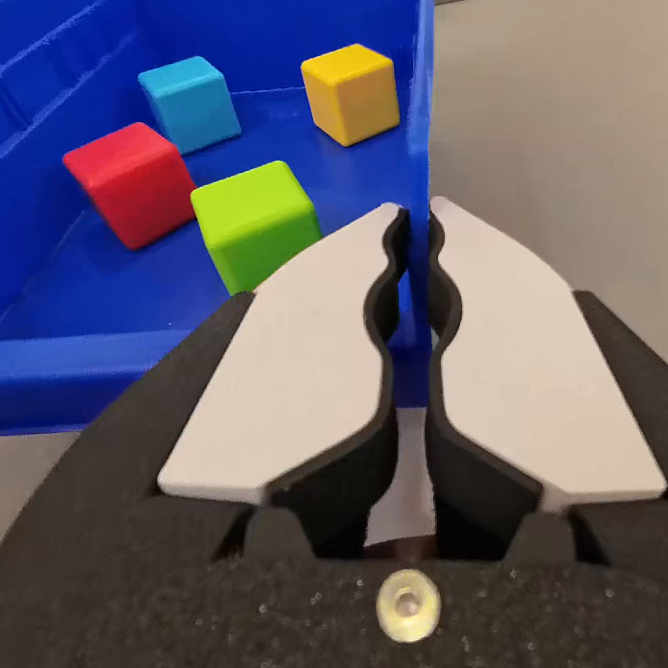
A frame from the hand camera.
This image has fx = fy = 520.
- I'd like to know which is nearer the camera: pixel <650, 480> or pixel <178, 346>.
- Closer: pixel <650, 480>
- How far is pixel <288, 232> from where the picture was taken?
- Depth: 0.199m.
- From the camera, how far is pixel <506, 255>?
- Pixel <506, 255> sits about 0.098m away.
